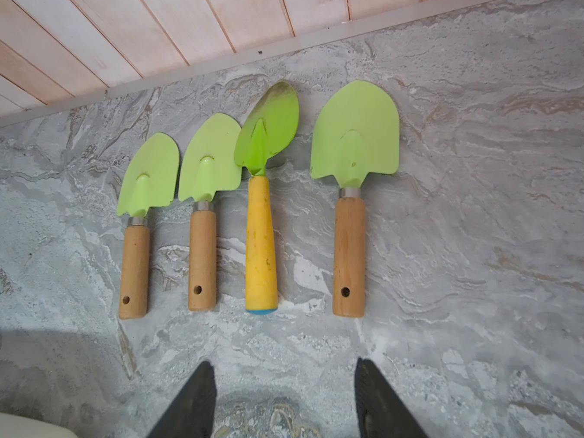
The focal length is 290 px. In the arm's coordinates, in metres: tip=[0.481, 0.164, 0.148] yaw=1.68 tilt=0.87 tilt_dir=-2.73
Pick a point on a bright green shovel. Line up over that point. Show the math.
Bright green shovel: pixel (355, 147)
Where the gripper would land: (350, 351)
Offset right in the picture ≈ 0.017 m
Offset up in the picture ≈ 0.142 m
Picture right, in the arm's axes = (cos(yaw), sin(yaw)) = (cos(1.68), sin(1.68)) = (-0.109, 0.994)
Picture up, in the arm's axes = (-sin(yaw), cos(yaw)) = (-0.994, -0.109)
Move = offset right · picture right + offset up · picture up = 0.017 · (-0.109, 0.994) + 0.142 · (-0.994, -0.109) = (-0.143, 0.001) m
Target = tip + move = (0.481, 0.164) + (-0.143, 0.001) = (0.338, 0.165) m
Distance to move = √((-0.143)² + 0.001²) = 0.143 m
Lined up before moving (within 0.02 m)? 0.143 ≥ 0.02, so no
